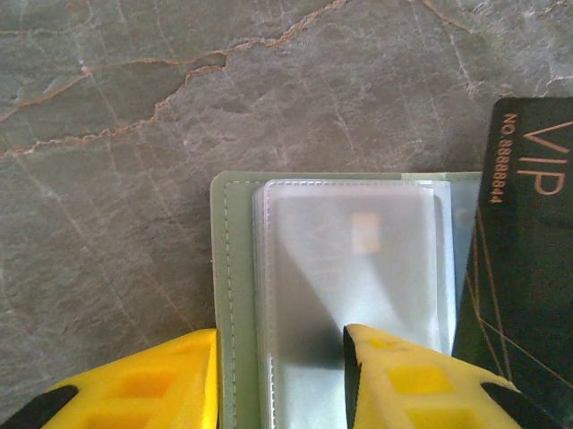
Prompt: Say how far the tool tip is from the sage-green wallet. Roughly is fine.
Response: About 0.04 m from the sage-green wallet.

Prompt: aim check on the dark VIP card at (x=514, y=332), tolerance 0.03 m
Return a boolean.
Response: False

Prompt: In image terms, is the card holder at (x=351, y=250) left of the end effector? Return a boolean.
Response: False

Prompt: Where along the depth axis is the dark VIP card at (x=514, y=332), counting from the camera? Roughly is fine.
Response: It's 0.09 m away.

Prompt: In the approach direction, what's the distance between the fingertips and the card holder? Roughly is fine.
Response: 0.01 m.

